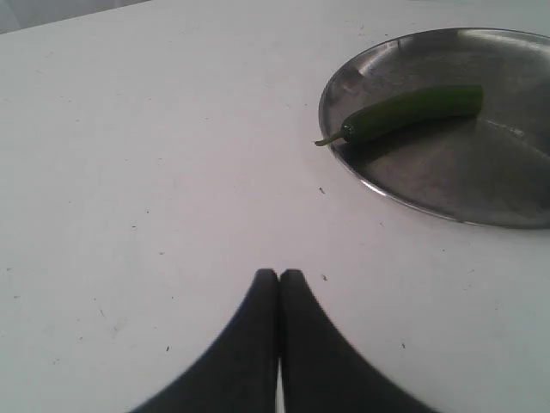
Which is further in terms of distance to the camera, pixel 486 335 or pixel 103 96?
pixel 103 96

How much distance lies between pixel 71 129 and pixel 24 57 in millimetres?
228

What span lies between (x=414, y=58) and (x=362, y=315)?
286mm

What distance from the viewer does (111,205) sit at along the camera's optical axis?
33.5 centimetres

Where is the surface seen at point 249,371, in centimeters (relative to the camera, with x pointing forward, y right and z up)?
(7.0, -0.4, -3.0)

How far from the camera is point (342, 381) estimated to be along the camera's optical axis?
0.219 ft

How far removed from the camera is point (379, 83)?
409 mm

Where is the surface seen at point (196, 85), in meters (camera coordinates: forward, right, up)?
(0.456, -0.083, 0.110)

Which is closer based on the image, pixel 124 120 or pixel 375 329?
pixel 375 329

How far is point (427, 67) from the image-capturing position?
1.369ft

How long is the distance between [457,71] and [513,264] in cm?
21.9

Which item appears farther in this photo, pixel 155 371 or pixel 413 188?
pixel 413 188

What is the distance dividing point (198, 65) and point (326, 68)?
0.149m

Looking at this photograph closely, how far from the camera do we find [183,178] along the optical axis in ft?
1.144

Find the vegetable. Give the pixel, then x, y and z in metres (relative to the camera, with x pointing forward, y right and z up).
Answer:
[404,111], at (0.339, 0.104, 0.061)

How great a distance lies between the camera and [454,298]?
24.6 centimetres

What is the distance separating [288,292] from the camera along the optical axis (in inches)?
4.01

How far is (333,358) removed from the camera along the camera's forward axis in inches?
2.94
